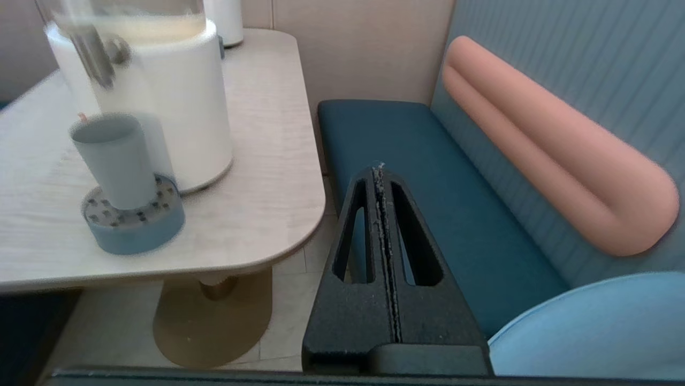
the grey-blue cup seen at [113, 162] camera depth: 41 cm
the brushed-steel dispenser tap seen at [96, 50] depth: 37 cm
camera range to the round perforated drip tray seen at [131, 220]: 45 cm
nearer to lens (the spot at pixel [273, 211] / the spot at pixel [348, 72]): The spot at pixel [273, 211]
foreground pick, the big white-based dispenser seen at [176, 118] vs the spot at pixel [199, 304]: The big white-based dispenser seen at [176, 118]
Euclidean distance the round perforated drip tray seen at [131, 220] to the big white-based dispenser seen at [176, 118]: 15 cm
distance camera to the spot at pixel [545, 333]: 42 cm
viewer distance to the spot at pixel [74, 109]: 75 cm
